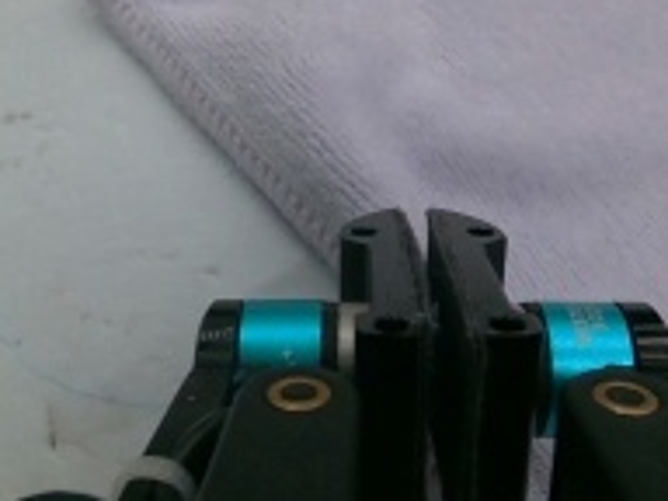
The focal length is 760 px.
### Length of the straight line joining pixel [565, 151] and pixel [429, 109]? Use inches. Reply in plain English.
The distance of pixel [565, 151] from pixel [429, 109] is about 0.8 in.

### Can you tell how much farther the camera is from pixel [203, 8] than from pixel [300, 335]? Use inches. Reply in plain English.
Subtracting the depth of pixel [300, 335] from that of pixel [203, 8] gives 1.4 in.

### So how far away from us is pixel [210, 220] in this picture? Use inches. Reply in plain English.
The z-distance from the camera to pixel [210, 220] is 4.6 in.

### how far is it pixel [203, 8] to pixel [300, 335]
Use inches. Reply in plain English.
As the crow flies, pixel [203, 8] to pixel [300, 335] is 2.4 in.

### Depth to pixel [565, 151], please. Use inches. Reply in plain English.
The camera sees pixel [565, 151] at a depth of 4.2 in.

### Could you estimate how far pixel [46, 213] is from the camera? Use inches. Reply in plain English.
In this image, the depth of pixel [46, 213] is roughly 4.6 in.

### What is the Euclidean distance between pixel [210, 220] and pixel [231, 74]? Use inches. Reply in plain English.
Measured point to point, pixel [210, 220] and pixel [231, 74] are 0.9 in apart.

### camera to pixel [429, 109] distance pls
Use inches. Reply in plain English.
The range from the camera to pixel [429, 109] is 4.3 in.

